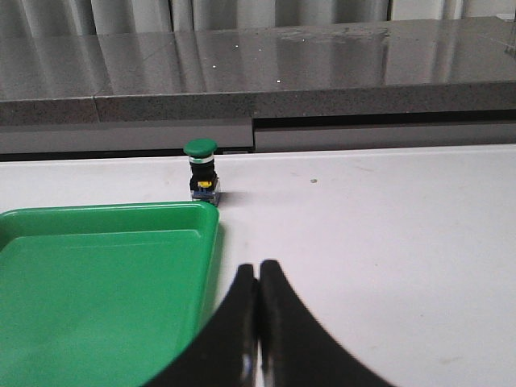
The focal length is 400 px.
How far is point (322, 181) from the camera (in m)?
0.520
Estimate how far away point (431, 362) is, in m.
0.285
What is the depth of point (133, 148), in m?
0.624
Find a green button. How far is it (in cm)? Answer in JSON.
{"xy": [201, 147], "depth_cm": 45.0}
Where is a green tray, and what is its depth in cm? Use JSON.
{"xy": [102, 282], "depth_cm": 37.3}
